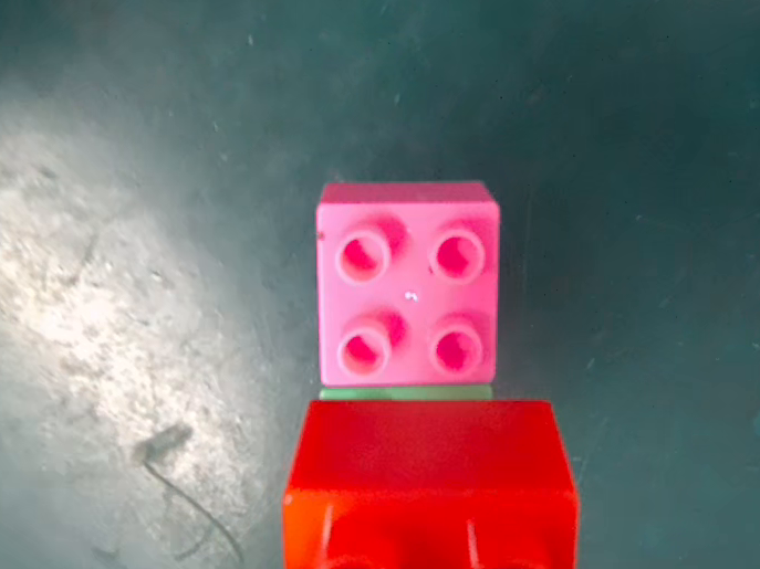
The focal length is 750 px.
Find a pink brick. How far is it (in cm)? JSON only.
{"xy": [409, 239], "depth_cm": 9.6}
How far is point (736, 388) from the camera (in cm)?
25.2
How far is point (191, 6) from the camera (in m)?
0.22
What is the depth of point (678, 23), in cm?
22.9
